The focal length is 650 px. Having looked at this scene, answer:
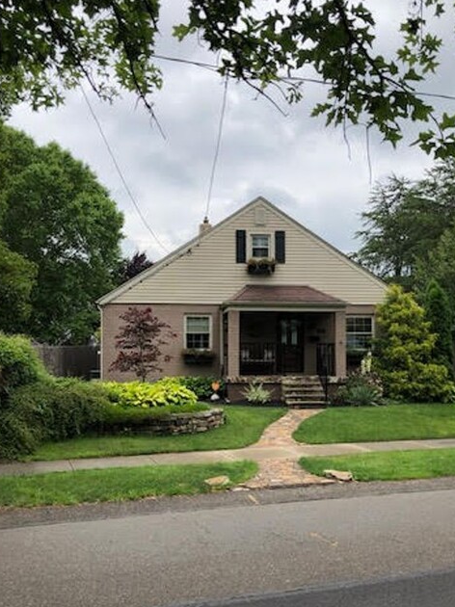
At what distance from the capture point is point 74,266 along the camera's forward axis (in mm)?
37808

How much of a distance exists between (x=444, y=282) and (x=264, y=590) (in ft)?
75.4

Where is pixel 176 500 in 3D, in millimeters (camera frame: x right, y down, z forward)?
(-616, 2405, 7792)

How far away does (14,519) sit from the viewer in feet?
22.7

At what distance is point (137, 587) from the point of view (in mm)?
4690

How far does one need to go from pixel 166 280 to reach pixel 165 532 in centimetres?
1623

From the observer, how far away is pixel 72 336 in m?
38.1

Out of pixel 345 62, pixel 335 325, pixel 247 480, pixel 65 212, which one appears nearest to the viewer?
pixel 345 62

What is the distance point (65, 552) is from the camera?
563 centimetres

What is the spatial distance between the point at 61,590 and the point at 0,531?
209cm

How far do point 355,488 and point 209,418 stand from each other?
5.65 metres

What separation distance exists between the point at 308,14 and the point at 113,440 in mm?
9801

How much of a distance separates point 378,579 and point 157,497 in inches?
149

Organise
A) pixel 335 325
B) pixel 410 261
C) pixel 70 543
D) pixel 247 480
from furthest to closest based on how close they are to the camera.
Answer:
1. pixel 410 261
2. pixel 335 325
3. pixel 247 480
4. pixel 70 543

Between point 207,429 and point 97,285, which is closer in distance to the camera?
point 207,429

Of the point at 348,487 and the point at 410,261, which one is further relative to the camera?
the point at 410,261

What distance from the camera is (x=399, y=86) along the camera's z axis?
12.6ft

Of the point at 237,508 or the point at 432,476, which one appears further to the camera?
the point at 432,476

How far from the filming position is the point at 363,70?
394 cm

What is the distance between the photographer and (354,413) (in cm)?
1587

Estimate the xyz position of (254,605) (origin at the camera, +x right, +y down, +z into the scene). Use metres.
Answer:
(0.19, 2.05, 4.29)

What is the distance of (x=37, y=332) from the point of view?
37.9m

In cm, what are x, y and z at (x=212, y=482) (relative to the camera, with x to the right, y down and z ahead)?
(-20, 240, 858)
